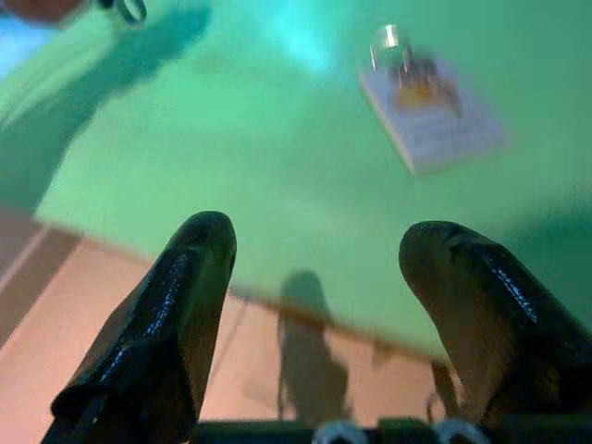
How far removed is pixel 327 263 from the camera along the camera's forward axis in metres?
0.156

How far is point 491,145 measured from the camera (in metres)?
0.163

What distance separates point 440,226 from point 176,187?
142 millimetres

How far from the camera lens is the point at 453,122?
0.174 metres

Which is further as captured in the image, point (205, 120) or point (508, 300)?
point (205, 120)

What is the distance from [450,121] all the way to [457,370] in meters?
0.130

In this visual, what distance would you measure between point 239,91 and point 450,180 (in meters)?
0.133

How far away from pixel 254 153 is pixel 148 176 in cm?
6.0

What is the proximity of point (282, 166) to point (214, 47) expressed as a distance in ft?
0.416

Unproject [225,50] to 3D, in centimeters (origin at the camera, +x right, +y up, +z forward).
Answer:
(-4.6, 11.1, 25.2)

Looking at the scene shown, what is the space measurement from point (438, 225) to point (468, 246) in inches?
0.59

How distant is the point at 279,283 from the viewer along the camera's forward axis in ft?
0.515

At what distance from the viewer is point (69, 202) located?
0.205m

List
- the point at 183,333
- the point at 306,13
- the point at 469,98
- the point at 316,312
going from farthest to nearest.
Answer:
the point at 306,13 > the point at 469,98 > the point at 316,312 > the point at 183,333

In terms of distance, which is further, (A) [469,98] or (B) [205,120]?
(B) [205,120]

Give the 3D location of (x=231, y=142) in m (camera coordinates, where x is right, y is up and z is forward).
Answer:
(-0.033, 0.039, 0.201)

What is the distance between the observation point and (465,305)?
0.243ft

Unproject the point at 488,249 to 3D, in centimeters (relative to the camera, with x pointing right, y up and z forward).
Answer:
(3.9, -0.7, 7.4)

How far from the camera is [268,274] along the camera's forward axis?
0.524ft

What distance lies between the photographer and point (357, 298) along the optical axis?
148 millimetres

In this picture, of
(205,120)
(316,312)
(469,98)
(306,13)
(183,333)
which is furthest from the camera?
(306,13)

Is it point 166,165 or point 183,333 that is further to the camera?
point 166,165

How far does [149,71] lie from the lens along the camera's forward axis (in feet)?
0.846
